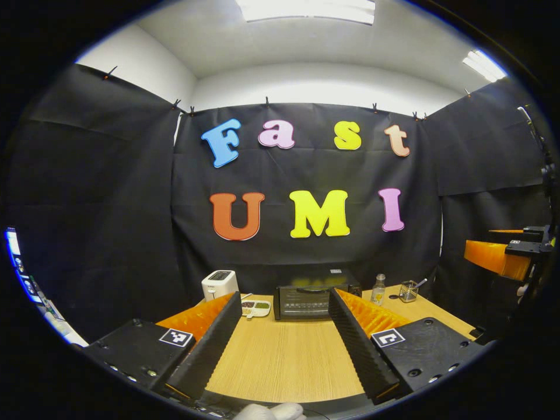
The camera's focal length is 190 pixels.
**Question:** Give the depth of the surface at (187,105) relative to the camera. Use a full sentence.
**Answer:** Looking through the camera, the surface at (187,105) is about 107.3 cm away.

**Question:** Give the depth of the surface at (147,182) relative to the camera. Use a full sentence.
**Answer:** Looking through the camera, the surface at (147,182) is about 76.6 cm away.

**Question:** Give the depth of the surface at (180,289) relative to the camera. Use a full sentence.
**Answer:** Looking through the camera, the surface at (180,289) is about 87.0 cm away.

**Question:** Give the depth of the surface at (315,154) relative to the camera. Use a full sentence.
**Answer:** Looking through the camera, the surface at (315,154) is about 104.8 cm away.

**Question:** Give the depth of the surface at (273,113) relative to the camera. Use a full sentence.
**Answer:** Looking through the camera, the surface at (273,113) is about 107.7 cm away.

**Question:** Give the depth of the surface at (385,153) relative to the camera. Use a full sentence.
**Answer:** Looking through the camera, the surface at (385,153) is about 100.1 cm away.

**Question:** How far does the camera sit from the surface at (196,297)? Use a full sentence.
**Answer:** The camera depth at the surface at (196,297) is 93.8 cm.

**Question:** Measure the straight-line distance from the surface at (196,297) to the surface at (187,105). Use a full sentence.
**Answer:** Going straight from the surface at (196,297) to the surface at (187,105) covers 150.5 cm.

